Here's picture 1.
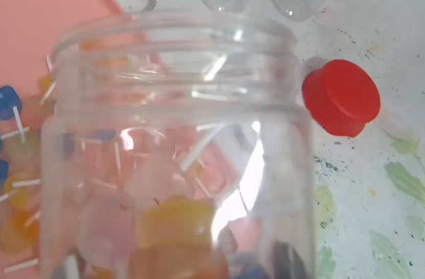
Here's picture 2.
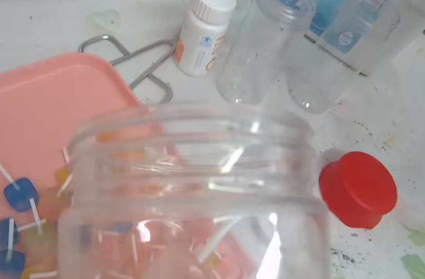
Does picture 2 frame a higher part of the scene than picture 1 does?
Yes.

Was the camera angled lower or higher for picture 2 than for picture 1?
Higher.

